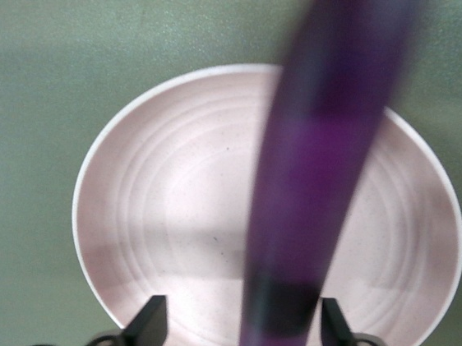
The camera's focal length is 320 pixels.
Where would the purple eggplant land, top or bottom, once the image is given a quarter-turn clockwise?
bottom
To drag the purple eggplant toward the middle of the image, which side of it do you hold, left or right?
left
